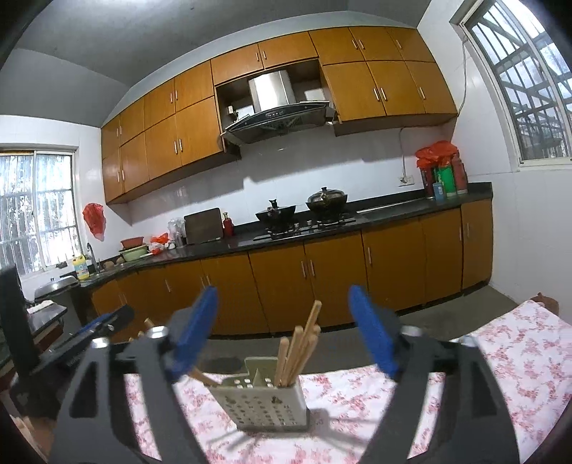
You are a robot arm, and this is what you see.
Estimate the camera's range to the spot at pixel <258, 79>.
around 4.9ft

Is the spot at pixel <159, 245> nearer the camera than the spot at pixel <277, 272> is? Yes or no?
no

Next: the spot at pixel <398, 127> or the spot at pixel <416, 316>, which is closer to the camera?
the spot at pixel <416, 316>

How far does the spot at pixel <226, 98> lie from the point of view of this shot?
around 5.7ft

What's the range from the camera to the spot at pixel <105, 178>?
around 6.0ft

